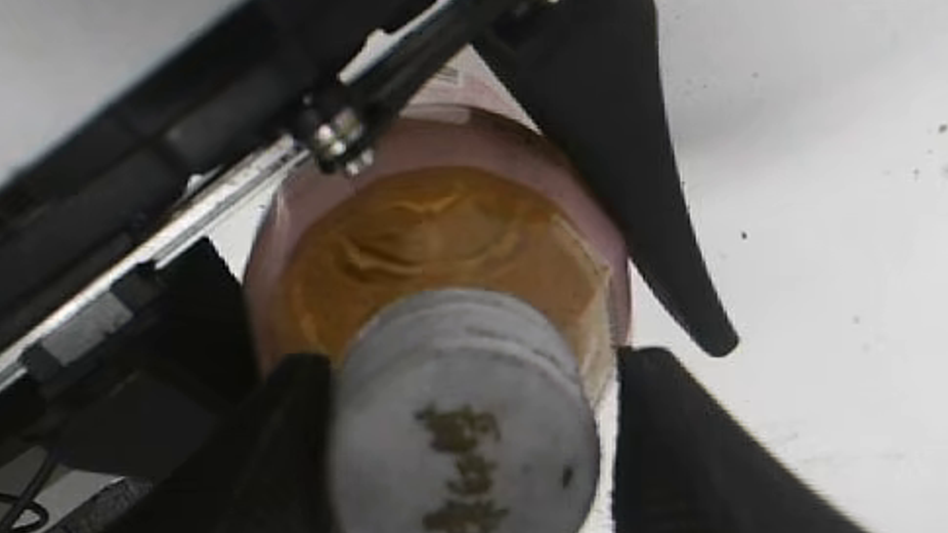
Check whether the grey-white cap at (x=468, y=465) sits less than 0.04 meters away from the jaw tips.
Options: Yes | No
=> Yes
